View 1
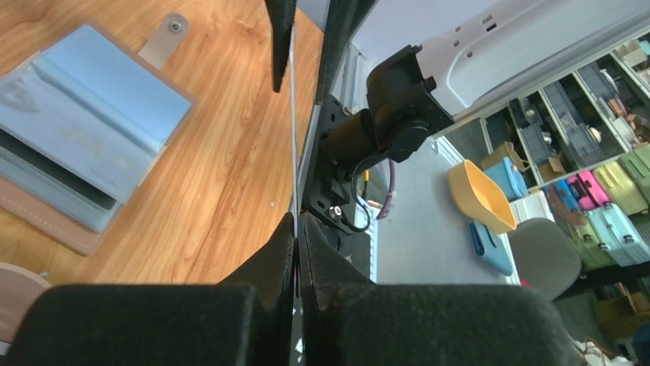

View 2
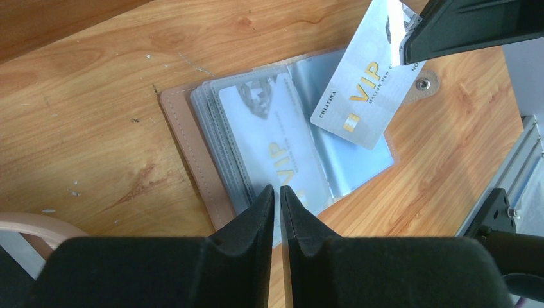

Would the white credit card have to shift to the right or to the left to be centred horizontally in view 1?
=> Right.
